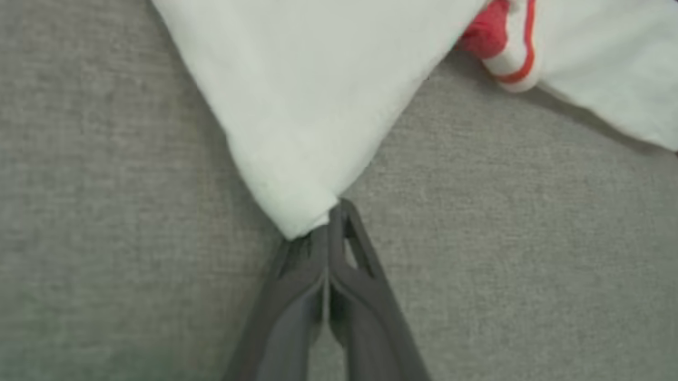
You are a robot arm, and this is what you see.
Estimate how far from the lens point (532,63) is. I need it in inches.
5.3
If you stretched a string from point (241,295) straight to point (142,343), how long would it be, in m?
0.021
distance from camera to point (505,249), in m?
0.135
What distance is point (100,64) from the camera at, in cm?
8.6
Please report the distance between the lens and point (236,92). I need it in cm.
9.7
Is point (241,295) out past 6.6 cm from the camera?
yes
